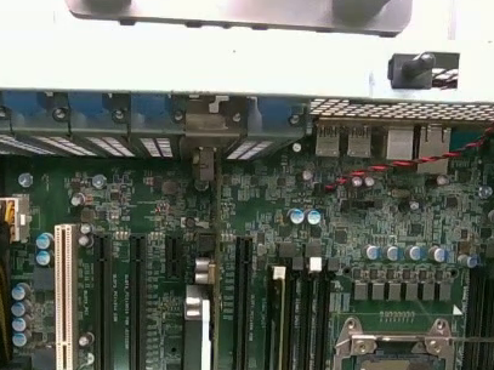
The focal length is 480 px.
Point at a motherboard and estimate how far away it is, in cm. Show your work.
Location: (270, 291)
Edge pixels: (12, 292), (480, 292)
Size in pixels = 480 − 12 = 468 px
Real size ≈ 27.7 cm
Distance from the camera = focal length × real size ÷ size in pixels = 480 × 27.7 ÷ 468 = 28.4 cm
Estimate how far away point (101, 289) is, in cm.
27.8
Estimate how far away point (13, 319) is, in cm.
27.7
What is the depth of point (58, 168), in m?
0.273
